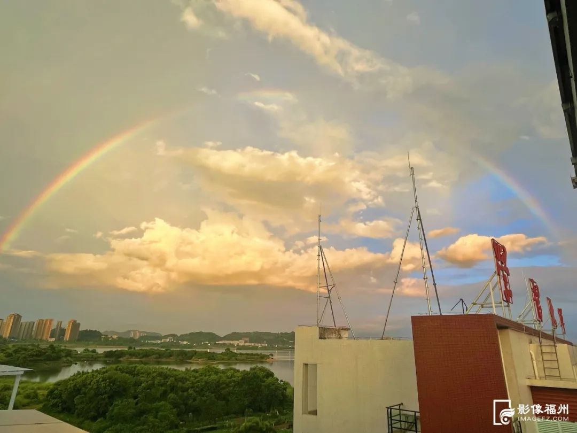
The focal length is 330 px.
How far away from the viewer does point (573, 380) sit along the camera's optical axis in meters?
13.1

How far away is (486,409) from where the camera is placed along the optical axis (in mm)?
10180

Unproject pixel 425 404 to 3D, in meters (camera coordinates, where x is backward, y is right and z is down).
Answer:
(-10.99, 4.53, 6.24)

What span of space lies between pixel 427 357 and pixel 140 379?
39.7m

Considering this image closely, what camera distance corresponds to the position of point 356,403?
1569 cm

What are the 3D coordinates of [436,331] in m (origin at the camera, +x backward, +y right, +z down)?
(-11.43, 5.09, 3.95)

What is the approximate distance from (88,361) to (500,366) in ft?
295

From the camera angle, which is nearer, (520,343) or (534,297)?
(520,343)

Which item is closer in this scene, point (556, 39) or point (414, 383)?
point (556, 39)

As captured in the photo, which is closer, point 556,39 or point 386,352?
point 556,39

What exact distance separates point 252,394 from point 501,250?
1542 inches

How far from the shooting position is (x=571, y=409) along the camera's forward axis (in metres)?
12.3

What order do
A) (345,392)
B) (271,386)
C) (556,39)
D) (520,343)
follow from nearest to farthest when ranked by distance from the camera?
1. (556,39)
2. (520,343)
3. (345,392)
4. (271,386)

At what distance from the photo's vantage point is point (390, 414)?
551 inches

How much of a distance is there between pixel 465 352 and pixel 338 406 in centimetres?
789

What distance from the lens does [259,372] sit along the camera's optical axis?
47.3 metres

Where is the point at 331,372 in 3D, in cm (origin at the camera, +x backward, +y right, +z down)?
(-1672, 217, 788)

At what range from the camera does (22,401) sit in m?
40.5

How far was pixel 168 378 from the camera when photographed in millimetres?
42375

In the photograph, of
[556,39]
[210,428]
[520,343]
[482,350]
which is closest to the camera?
[556,39]

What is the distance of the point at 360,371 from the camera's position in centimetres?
1595

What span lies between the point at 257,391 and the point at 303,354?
104 ft

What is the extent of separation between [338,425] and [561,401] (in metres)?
9.13
